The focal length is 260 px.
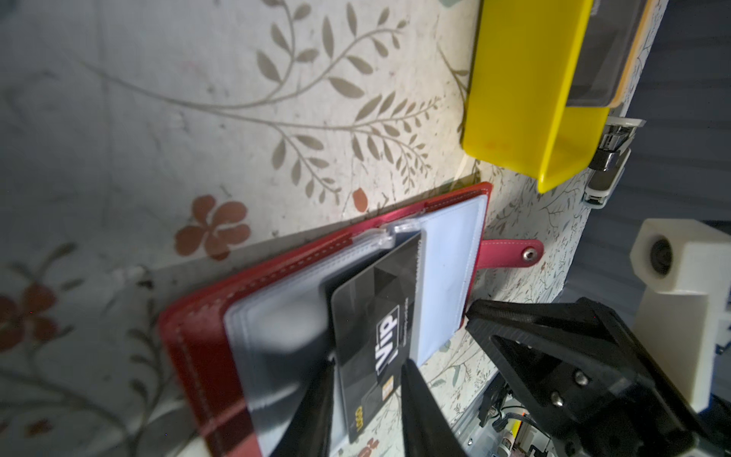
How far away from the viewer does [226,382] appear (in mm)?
71

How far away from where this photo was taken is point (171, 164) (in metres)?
0.055

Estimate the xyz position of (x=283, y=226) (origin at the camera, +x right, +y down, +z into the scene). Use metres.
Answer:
(-0.024, -0.001, 0.077)

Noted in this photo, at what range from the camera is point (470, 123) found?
0.392 ft

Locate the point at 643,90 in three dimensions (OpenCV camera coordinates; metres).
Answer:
(0.502, -0.234, 0.459)

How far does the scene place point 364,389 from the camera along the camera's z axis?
0.108m

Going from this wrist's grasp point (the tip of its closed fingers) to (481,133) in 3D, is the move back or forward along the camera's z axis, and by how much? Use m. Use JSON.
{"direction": "forward", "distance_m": 0.020}

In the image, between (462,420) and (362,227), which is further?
(462,420)

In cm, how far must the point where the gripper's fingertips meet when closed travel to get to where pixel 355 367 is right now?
0.5

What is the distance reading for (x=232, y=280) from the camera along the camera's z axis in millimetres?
69

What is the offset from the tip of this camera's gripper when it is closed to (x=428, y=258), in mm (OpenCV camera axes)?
(30, -37, 25)

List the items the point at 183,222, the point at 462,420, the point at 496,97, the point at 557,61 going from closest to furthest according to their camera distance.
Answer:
the point at 183,222 → the point at 557,61 → the point at 496,97 → the point at 462,420

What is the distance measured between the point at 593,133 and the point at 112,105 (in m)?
0.201

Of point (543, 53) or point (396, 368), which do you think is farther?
point (396, 368)

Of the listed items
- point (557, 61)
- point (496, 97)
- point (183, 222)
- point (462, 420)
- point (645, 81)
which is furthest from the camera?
point (645, 81)

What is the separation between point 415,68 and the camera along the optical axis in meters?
0.093

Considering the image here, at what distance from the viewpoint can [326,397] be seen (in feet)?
0.257

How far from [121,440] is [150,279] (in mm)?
42

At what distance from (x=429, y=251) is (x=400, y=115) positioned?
5.7cm

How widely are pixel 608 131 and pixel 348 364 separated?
427 mm

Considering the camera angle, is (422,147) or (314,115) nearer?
(314,115)

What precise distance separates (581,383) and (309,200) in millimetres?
174

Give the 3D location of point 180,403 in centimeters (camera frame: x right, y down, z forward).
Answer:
(-5.2, 4.6, 7.2)

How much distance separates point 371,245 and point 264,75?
58mm

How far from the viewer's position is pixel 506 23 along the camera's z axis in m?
0.098

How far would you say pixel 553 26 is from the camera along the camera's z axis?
0.085m

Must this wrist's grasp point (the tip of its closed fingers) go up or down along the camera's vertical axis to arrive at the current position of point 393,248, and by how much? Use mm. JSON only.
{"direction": "up", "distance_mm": 43}
